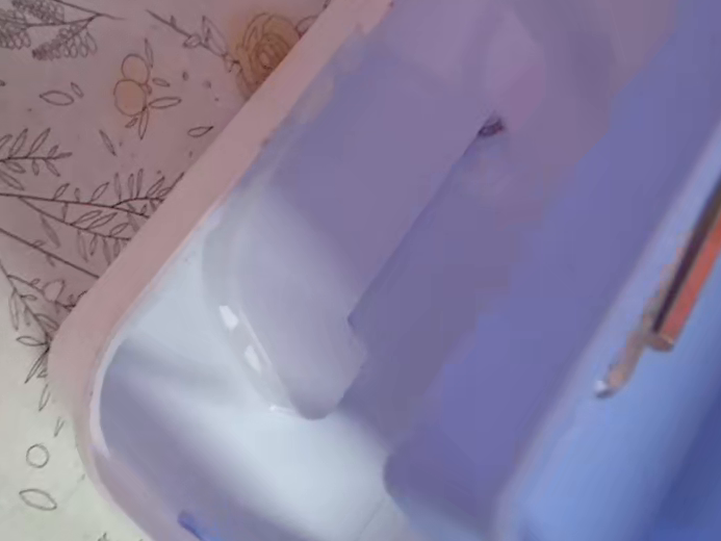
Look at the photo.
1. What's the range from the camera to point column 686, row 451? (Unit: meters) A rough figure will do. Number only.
0.15
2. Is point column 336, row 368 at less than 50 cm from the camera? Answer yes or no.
yes
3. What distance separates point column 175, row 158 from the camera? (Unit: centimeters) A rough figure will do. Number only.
20
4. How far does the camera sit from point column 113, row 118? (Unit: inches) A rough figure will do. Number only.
7
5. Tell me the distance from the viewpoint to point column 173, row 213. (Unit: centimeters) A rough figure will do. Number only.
20
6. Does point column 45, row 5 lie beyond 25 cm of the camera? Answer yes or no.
no
